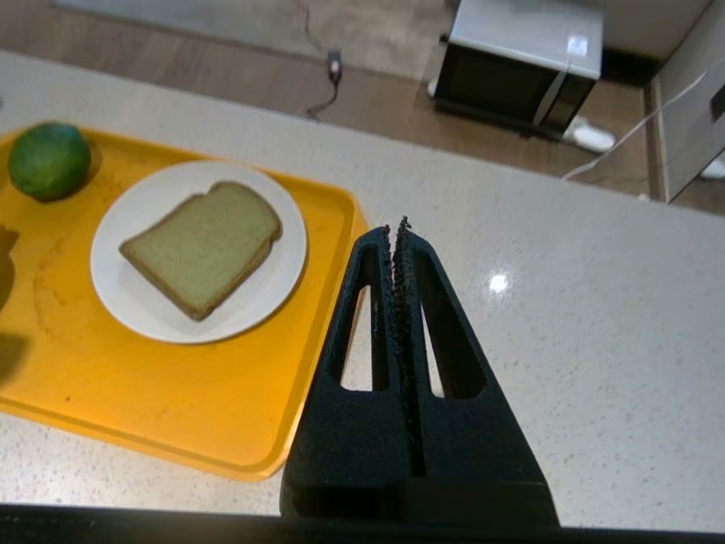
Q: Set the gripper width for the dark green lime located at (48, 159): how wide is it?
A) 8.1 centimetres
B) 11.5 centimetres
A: A) 8.1 centimetres
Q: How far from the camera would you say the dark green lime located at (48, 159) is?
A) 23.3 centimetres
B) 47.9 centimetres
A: B) 47.9 centimetres
